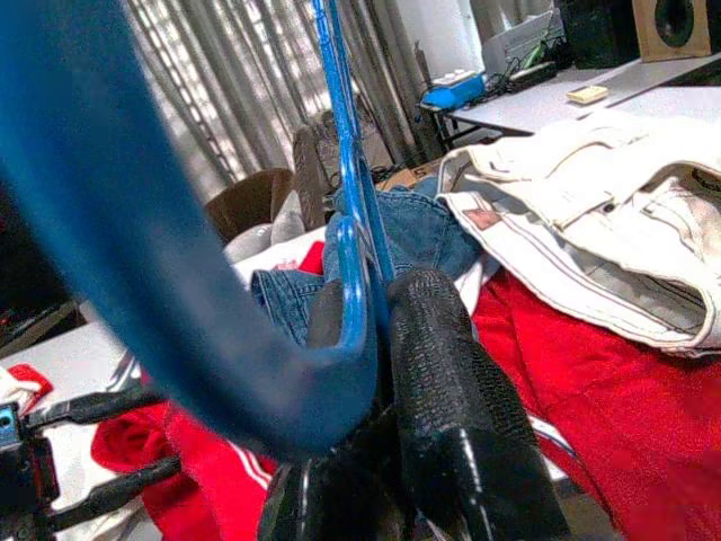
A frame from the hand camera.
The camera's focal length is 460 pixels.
The surface at x=510, y=387 is how far from the camera? Measure in millimeters. Answer in JSON.
Answer: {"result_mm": 62}
The surface at x=667, y=490 is how far from the camera? Measure in millimeters. Answer in JSON.
Answer: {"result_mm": 211}
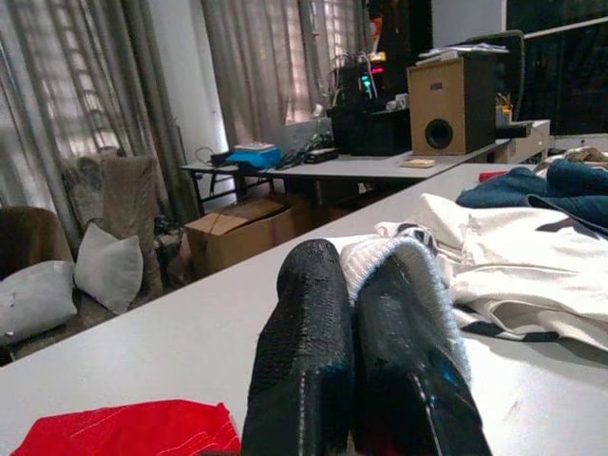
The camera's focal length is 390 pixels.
The surface at x=558, y=372 is how far from the camera? Measure in millimeters. Answer in JSON.
Answer: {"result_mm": 329}
The surface at x=304, y=322 is how far from the camera? Measure in millimeters. Answer in JSON.
Answer: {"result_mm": 63}
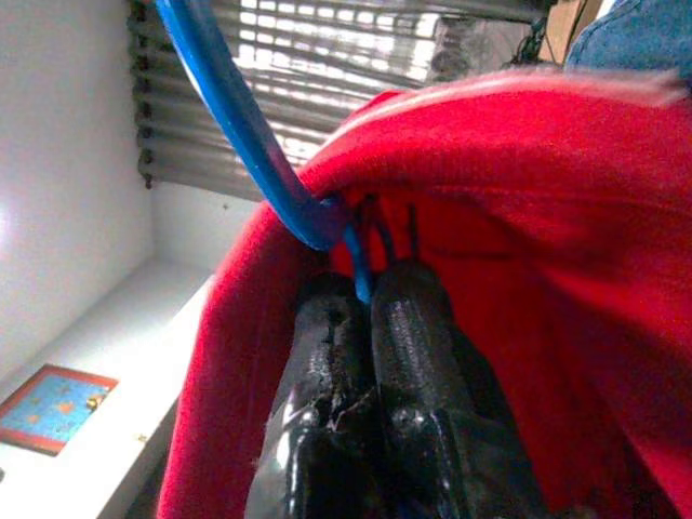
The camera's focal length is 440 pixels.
The surface at x=302, y=196 is how far from the camera? Measure in millimeters. Answer in JSON.
Answer: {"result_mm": 69}
The surface at x=351, y=210 is how far from the camera? Measure in millimeters. Answer in JSON.
Answer: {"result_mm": 83}
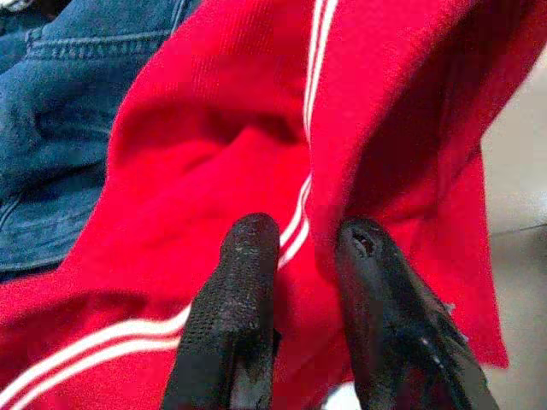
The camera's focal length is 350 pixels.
The surface at x=458, y=96 is how far from the camera? Measure in millimeters. Answer in JSON.
Answer: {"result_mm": 95}
The surface at x=397, y=213 is how far from the camera? Measure in millimeters. Answer in JSON.
Answer: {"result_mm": 118}
